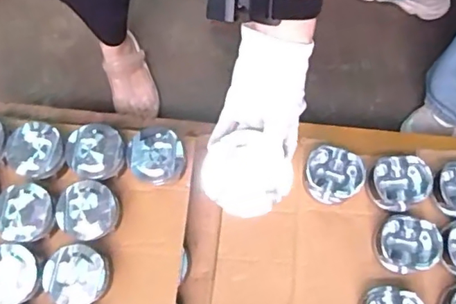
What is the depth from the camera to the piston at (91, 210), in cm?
77.4
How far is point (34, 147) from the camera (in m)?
0.78
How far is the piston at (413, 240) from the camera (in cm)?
75.1
